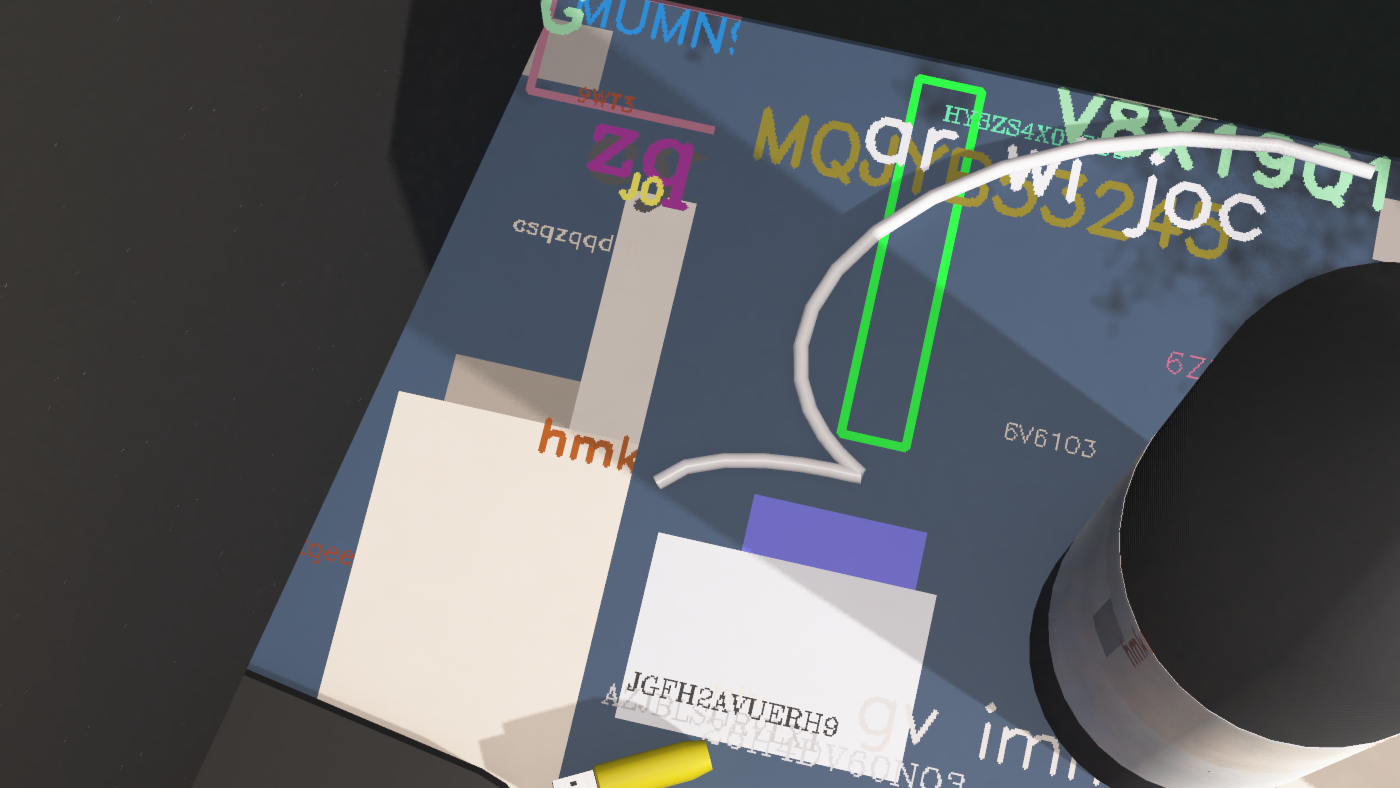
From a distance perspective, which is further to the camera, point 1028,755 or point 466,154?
point 1028,755

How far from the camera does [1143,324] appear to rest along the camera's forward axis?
0.74 metres

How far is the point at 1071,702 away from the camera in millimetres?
672

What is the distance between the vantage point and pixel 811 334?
0.74 meters

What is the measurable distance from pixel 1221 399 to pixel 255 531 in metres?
0.23

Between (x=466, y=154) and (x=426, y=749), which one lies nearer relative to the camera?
(x=466, y=154)

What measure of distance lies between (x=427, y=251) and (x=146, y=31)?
25.4 centimetres

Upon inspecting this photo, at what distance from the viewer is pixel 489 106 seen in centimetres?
65.1

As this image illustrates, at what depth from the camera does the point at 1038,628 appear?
70.3cm

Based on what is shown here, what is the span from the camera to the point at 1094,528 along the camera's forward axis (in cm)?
62.3

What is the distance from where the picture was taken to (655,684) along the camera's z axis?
0.72 meters

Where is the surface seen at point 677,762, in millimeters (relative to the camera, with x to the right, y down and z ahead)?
(-6, 101, 700)

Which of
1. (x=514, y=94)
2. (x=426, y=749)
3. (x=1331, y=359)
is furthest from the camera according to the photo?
(x=514, y=94)

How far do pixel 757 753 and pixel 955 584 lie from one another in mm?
74

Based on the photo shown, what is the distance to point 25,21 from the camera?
1.144ft

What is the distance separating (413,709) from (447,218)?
0.486ft

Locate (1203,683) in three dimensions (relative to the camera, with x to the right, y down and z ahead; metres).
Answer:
(0.108, 0.062, 0.547)

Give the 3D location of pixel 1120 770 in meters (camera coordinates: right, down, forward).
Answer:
(0.113, 0.101, 0.681)

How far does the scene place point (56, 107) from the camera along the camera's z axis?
14.62 inches

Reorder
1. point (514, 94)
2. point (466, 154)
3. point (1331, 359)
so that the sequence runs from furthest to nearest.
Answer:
1. point (514, 94)
2. point (466, 154)
3. point (1331, 359)

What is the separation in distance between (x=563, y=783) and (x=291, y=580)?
99 mm

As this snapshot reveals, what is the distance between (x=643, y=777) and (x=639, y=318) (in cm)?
13.6
